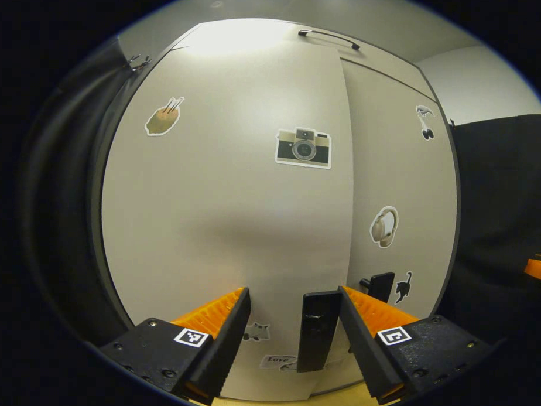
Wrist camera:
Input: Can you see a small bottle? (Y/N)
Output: N.
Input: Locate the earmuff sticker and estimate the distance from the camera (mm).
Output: column 384, row 226, 178 mm
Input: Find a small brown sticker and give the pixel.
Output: column 164, row 118
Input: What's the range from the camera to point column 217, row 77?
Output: That's 140 mm.
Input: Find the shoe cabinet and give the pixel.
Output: column 222, row 215
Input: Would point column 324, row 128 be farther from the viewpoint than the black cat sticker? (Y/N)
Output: N.
